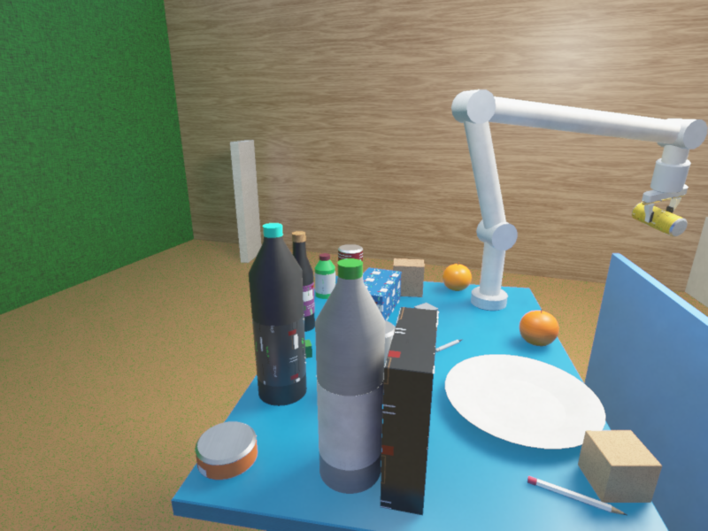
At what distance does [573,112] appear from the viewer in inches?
38.33

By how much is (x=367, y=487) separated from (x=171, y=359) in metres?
2.131

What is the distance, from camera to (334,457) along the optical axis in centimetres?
55.2

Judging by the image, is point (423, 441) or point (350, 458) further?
point (350, 458)

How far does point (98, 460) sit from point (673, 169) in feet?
7.199

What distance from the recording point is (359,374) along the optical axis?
0.506 metres

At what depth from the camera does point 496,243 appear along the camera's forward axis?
1041mm

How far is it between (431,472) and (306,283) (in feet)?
1.591

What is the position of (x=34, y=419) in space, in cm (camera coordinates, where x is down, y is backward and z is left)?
(70.0, -193.3, 145.9)

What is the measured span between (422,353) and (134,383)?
213.9 centimetres

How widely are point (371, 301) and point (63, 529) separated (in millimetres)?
1584

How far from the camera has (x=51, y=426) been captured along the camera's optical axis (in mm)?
1889

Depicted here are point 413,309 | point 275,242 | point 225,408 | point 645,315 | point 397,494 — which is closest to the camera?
point 397,494

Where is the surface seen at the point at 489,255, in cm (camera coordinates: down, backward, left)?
(-2.6, -107.3, -34.4)

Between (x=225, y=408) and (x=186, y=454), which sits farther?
(x=225, y=408)

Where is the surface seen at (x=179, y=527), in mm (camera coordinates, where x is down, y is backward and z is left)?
(881, -1427, 589)

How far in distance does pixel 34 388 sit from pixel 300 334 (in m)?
2.158

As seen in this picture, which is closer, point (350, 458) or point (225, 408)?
point (350, 458)

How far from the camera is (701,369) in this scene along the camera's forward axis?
2.583ft

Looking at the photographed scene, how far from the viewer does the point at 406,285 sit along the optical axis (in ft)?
3.856

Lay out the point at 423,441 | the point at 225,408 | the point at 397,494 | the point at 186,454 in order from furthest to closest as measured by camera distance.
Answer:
the point at 225,408 → the point at 186,454 → the point at 397,494 → the point at 423,441

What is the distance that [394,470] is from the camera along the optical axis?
52.1 centimetres

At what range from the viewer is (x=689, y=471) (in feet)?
2.633
